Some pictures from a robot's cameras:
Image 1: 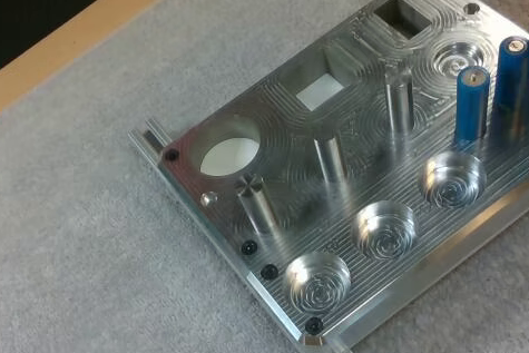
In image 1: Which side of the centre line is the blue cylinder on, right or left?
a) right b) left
a
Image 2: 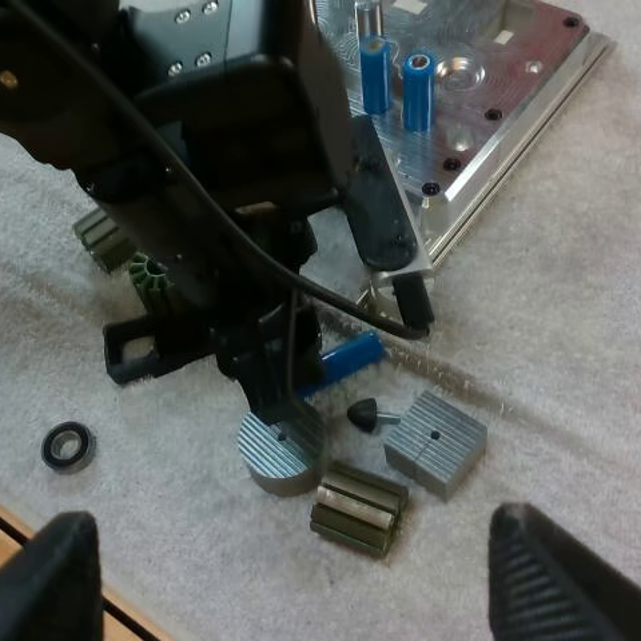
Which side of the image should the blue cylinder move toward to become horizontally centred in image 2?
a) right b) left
b
